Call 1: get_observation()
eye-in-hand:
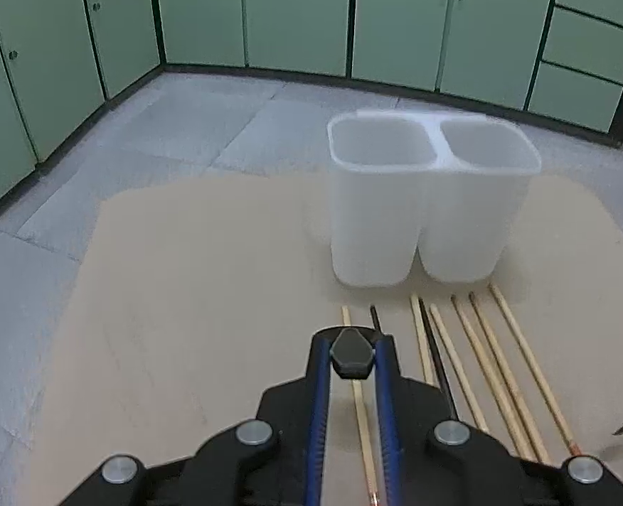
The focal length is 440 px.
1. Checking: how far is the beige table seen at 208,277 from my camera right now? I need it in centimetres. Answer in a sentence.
Along the camera's viewing axis, the beige table seen at 208,277 is 36.3 centimeters out.
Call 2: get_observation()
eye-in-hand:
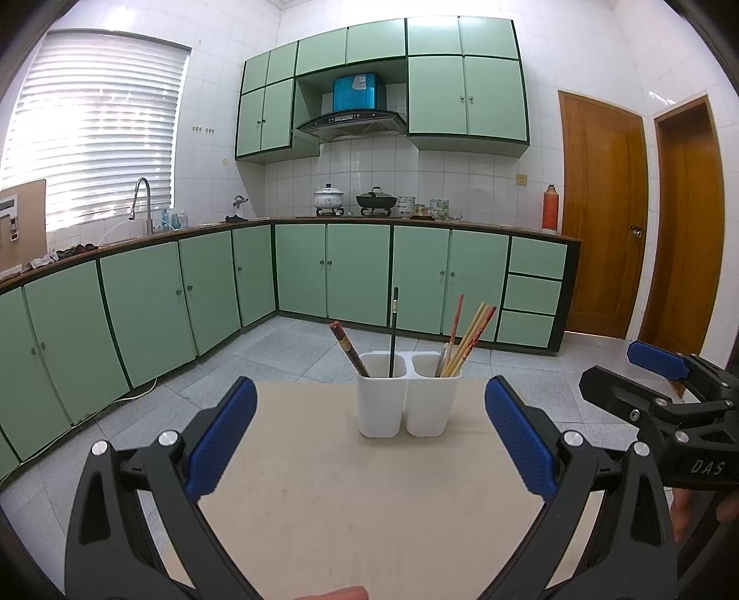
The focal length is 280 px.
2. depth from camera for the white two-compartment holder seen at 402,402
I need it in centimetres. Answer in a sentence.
The white two-compartment holder seen at 402,402 appears at a camera distance of 39.3 centimeters.
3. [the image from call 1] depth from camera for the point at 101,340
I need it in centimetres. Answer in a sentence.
The estimated depth of the point at 101,340 from the camera is 31.8 centimeters.
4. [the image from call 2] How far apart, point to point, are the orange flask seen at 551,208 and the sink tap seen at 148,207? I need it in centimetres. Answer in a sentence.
Measured point to point, the orange flask seen at 551,208 and the sink tap seen at 148,207 are 266.1 centimeters apart.
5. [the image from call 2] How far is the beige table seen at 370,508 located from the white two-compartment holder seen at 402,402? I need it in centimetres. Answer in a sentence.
From the beige table seen at 370,508 to the white two-compartment holder seen at 402,402 it is 16.1 centimeters.
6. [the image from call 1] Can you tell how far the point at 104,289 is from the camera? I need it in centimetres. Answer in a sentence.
Along the camera's viewing axis, the point at 104,289 is 35.4 centimeters out.
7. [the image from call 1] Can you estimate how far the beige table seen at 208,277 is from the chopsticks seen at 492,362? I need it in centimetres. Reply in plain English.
Straight-line distance, the chopsticks seen at 492,362 to the beige table seen at 208,277: 23.8 centimeters.
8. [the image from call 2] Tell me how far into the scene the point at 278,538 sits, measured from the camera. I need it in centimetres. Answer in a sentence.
The distance between the lens and the point at 278,538 is 22.9 centimeters.
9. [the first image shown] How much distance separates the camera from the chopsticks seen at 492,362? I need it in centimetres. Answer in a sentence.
From the look of it, the chopsticks seen at 492,362 are 29.8 centimeters from the camera.
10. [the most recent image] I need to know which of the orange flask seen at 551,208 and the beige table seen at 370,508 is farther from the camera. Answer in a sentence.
Of the orange flask seen at 551,208 and the beige table seen at 370,508, the one with the larger depth is the orange flask.
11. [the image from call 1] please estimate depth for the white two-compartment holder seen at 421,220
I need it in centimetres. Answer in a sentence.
The camera is separated from the white two-compartment holder seen at 421,220 by 30.6 centimeters.
